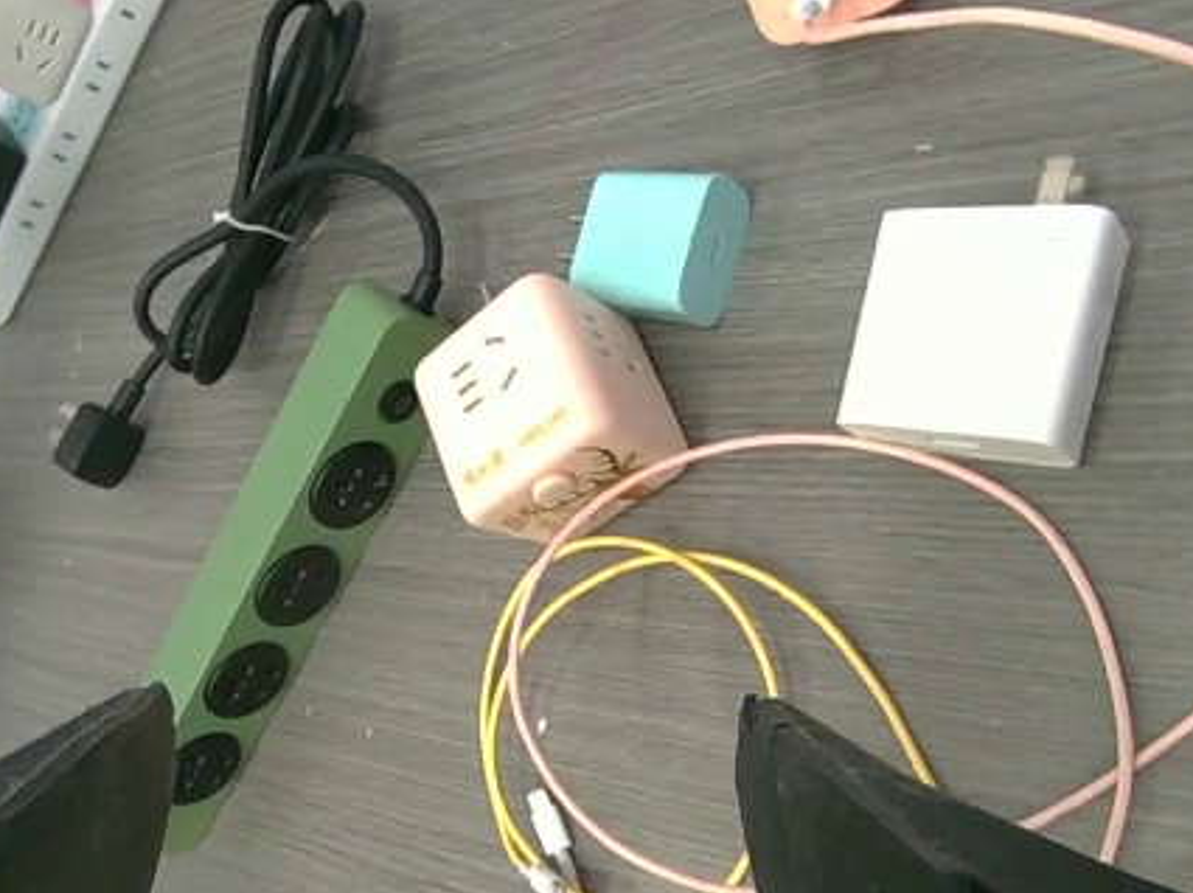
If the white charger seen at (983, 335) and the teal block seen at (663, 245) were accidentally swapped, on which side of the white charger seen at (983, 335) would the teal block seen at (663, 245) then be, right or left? Right.
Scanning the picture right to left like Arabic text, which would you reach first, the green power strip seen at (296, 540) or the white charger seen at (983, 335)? The white charger.
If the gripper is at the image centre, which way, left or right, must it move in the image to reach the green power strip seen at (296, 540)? Left.
